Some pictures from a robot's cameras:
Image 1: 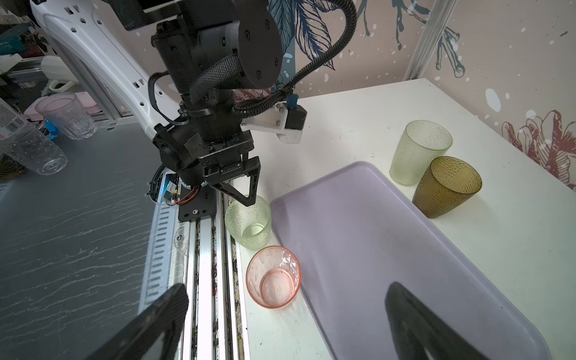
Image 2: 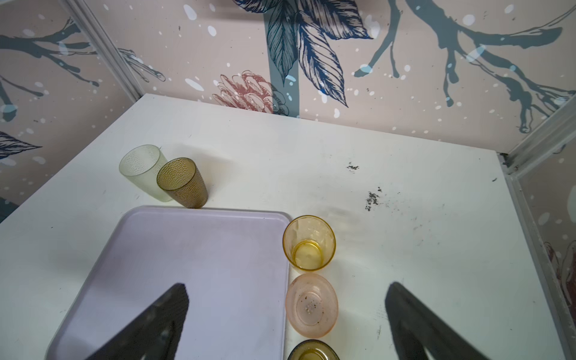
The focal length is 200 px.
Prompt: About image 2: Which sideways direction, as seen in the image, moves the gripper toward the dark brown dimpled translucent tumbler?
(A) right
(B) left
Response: B

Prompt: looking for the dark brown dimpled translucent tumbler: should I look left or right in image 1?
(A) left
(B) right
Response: B

